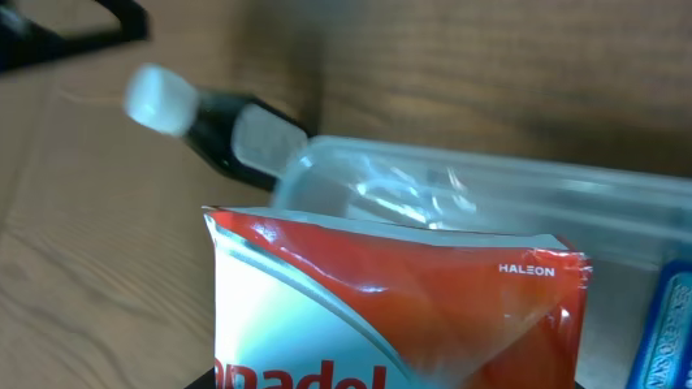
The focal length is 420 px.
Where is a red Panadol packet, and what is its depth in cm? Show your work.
Position in the image: (399, 329)
Edge pixels: (216, 338), (578, 338)
Apparent span = 578 − 216 = 362 px
Physical span ≈ 5.9 cm
Distance = focal length × physical span / apparent span = 420 × 5.9 / 362 = 6.8 cm
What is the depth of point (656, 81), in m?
0.196
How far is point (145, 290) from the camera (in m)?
0.384
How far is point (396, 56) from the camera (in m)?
0.282
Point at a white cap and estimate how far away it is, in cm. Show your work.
Position in the image: (160, 98)
Edge pixels: (148, 127), (175, 75)
Apparent span = √((175 − 148)² + (127 − 75)²) = 59 px
Physical span ≈ 2.9 cm
Distance = focal length × physical span / apparent span = 420 × 2.9 / 59 = 20.6 cm
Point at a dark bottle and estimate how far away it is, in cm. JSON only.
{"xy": [247, 138], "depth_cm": 24.7}
